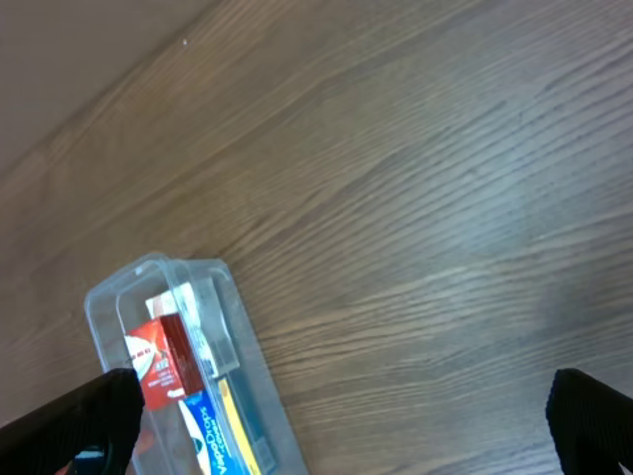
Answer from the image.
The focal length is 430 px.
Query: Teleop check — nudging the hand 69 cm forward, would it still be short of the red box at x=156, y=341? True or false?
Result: false
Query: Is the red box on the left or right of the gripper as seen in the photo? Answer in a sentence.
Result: To grasp the red box, the jaws have to slide left.
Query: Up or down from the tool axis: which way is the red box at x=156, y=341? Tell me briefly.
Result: Go down.
